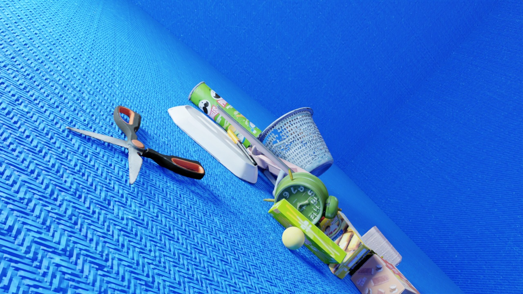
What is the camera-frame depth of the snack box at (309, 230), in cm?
72.4
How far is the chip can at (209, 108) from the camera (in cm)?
111.1
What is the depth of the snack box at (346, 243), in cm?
79.6
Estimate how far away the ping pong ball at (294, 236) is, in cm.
67.1
